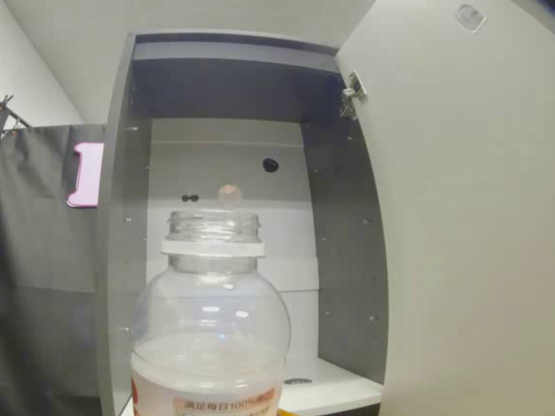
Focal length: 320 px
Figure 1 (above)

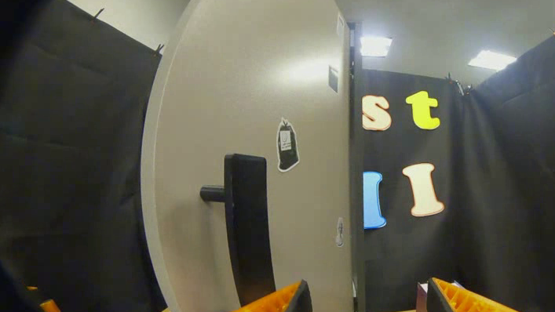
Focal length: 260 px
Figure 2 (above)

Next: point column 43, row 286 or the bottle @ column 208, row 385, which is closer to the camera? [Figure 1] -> the bottle @ column 208, row 385
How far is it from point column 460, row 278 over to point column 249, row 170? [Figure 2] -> 1202 mm
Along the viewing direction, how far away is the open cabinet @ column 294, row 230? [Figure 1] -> 704 mm
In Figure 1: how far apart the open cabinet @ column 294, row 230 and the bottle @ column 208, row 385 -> 625 mm
